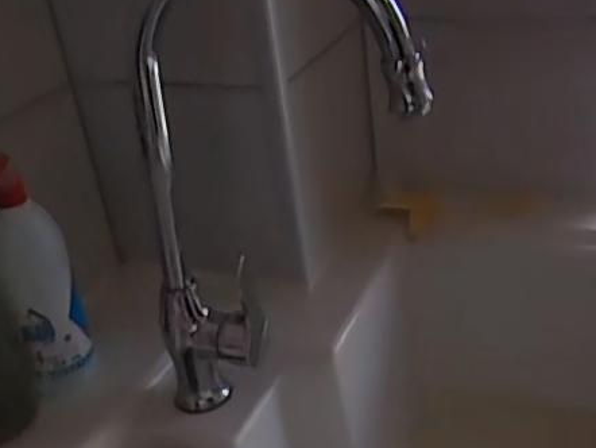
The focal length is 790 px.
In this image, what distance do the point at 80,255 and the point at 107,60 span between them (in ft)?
0.70

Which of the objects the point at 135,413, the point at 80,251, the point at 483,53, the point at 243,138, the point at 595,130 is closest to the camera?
the point at 135,413

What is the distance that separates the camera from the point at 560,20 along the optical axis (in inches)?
42.44

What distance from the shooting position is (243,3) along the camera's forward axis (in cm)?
67.9

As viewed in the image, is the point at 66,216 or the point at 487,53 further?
the point at 487,53

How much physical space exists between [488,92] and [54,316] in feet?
2.91

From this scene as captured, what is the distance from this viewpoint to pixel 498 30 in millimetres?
1147

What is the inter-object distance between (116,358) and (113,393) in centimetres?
17.7

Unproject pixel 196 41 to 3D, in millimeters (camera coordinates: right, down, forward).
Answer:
(-91, -164, 716)

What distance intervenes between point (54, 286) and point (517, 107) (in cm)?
93.6

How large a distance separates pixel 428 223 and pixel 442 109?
0.53m

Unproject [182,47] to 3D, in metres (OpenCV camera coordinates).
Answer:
(-0.103, -0.159, 0.721)

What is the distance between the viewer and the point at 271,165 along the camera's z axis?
79.0 centimetres

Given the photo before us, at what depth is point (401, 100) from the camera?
0.52m

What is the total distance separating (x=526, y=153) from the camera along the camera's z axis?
1491mm

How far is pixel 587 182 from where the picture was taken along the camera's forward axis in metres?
1.57

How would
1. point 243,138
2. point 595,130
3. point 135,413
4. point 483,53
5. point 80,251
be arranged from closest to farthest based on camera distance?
point 135,413 < point 243,138 < point 80,251 < point 483,53 < point 595,130

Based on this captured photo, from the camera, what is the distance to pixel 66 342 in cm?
69.3

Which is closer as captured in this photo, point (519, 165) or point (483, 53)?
point (483, 53)

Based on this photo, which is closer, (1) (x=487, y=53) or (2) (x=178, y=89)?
(2) (x=178, y=89)

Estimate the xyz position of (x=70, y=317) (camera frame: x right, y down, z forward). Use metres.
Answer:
(-0.194, 0.080, 0.697)

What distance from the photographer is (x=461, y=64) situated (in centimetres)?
126.0

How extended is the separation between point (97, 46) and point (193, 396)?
34.7 cm
